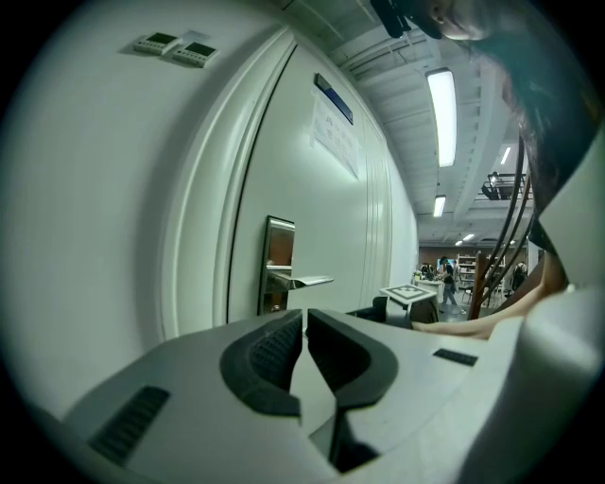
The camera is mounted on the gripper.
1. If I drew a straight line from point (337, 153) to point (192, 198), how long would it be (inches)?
That's roughly 18.7 inches.
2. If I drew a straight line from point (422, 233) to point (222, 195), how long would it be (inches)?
That's roughly 167.6 inches.
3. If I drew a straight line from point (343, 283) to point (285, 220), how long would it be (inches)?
That's roughly 12.6 inches.
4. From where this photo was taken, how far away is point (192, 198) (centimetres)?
About 17.0 centimetres.
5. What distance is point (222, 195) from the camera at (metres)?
0.212 metres from the camera.
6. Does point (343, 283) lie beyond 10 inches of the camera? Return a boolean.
true
